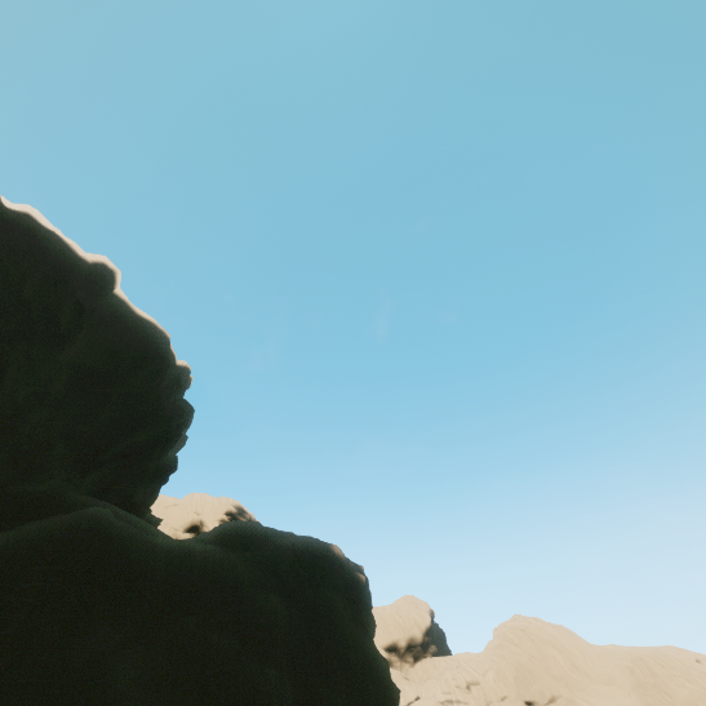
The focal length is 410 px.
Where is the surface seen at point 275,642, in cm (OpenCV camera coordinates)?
(-335, 1234, 1747)

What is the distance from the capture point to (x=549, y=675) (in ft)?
196

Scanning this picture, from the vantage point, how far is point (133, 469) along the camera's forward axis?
30153mm

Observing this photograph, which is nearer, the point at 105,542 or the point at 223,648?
the point at 223,648

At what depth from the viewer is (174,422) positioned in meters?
36.5

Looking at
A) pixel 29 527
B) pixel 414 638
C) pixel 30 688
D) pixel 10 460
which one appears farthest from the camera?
pixel 414 638

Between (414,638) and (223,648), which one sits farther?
(414,638)

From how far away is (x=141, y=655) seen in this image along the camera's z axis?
15.9m

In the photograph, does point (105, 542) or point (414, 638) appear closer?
point (105, 542)

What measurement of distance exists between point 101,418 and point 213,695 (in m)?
21.3

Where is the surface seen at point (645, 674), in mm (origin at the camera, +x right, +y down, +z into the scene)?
(37316, 41196, 55062)

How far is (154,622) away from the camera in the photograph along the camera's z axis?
1740cm

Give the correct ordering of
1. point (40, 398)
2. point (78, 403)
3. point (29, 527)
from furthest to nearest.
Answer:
point (78, 403) > point (40, 398) > point (29, 527)

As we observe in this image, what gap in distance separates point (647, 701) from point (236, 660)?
2407 inches

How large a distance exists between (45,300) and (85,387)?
21.5 ft

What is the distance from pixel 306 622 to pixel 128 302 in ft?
89.6

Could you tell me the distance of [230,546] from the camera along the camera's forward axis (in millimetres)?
25318

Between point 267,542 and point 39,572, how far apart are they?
11943mm

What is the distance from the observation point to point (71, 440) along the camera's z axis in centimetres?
2693

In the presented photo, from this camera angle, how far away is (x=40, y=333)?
24.5 metres

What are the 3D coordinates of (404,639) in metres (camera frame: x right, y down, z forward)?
(9.18, 52.33, 76.04)

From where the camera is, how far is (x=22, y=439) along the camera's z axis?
21.4 m

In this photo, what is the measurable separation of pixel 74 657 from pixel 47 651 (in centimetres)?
110
